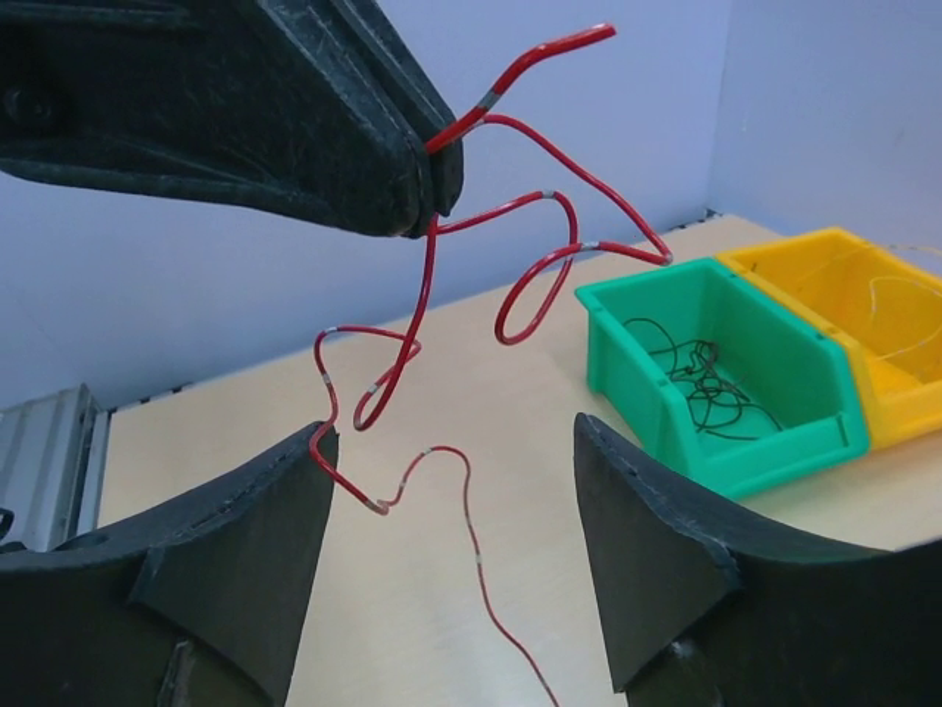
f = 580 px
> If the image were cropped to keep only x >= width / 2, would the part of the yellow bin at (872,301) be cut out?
no
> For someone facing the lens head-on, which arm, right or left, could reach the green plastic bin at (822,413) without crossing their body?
left
